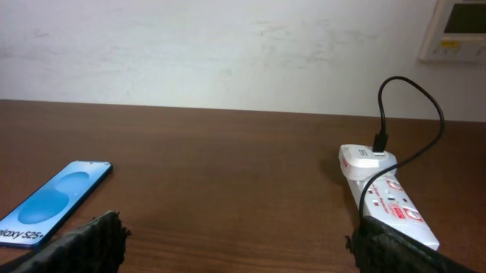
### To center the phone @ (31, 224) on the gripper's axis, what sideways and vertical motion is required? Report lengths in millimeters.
Left 255mm and down 149mm.

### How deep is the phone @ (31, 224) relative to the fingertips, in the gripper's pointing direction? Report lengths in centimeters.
15.1cm.

